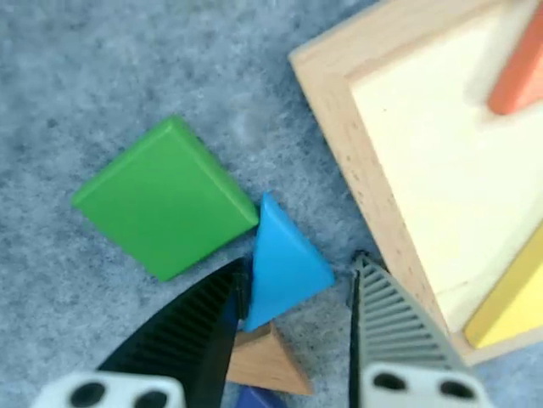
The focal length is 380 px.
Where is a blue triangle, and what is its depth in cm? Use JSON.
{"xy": [284, 272], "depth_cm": 10.9}
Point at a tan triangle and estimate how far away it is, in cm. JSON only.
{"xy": [259, 361], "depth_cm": 12.6}
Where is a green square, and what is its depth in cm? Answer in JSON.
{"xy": [165, 200], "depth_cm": 9.5}
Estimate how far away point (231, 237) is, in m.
0.101
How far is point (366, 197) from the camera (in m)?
0.098
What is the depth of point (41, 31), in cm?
8.4
